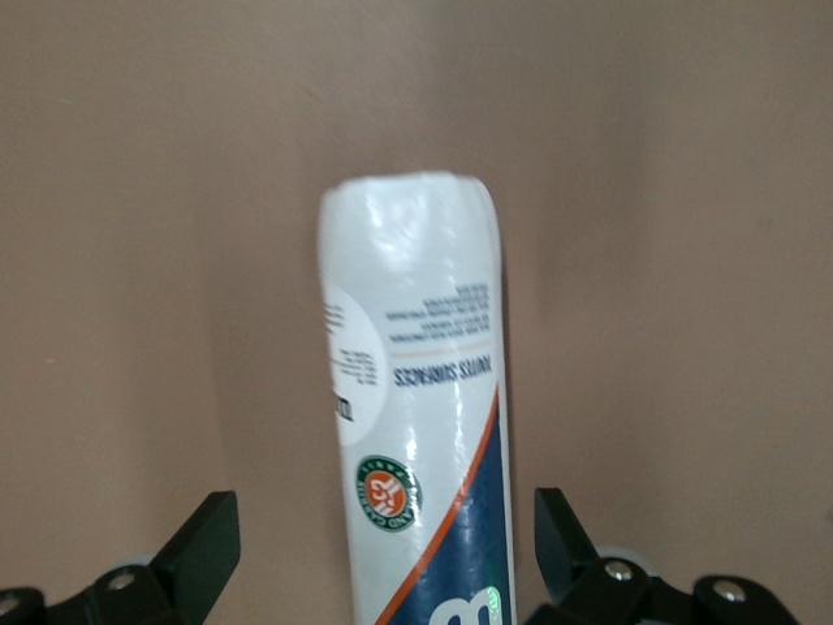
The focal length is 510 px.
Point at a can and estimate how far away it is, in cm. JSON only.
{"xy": [409, 244], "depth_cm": 18.8}
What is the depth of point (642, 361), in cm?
25.1
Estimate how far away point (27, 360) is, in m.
0.272
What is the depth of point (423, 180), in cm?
19.0
